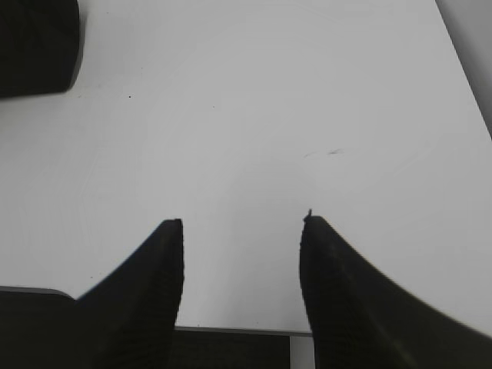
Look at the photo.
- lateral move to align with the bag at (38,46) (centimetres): left: 15.7
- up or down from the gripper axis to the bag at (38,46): up
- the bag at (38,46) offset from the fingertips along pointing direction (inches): 8.5
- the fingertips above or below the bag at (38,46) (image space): below
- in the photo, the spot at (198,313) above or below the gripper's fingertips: below
